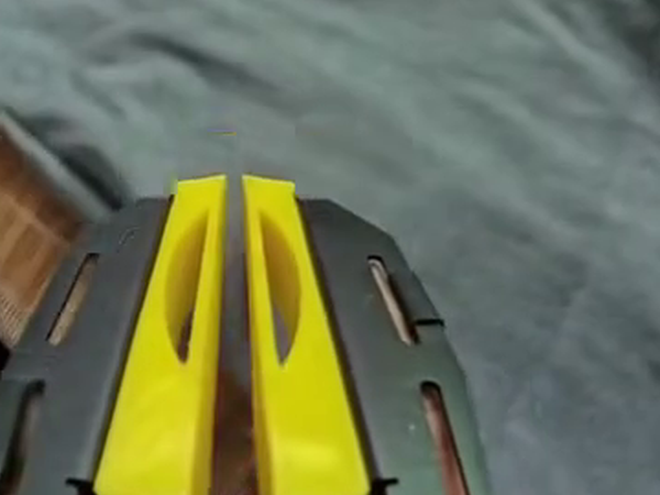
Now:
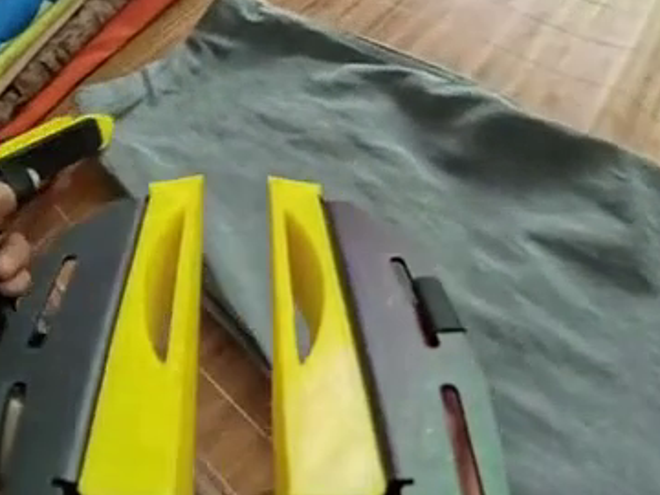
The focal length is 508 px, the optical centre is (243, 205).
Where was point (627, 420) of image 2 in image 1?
[346, 99]
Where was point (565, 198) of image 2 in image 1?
out of view
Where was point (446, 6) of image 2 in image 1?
out of view
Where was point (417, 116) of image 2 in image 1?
out of view
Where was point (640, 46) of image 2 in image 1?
out of view
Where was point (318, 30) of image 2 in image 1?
out of view
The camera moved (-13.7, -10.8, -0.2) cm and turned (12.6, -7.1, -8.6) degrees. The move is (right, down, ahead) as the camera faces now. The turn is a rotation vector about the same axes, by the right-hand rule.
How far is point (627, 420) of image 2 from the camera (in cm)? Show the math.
In image 1: (346, 99)
Lens distortion: too large to triangulate
Estimated depth ≈ 22.0 cm
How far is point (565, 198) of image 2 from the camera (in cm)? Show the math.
In image 1: out of view, so can't triangulate
Estimated depth ≈ 30.1 cm
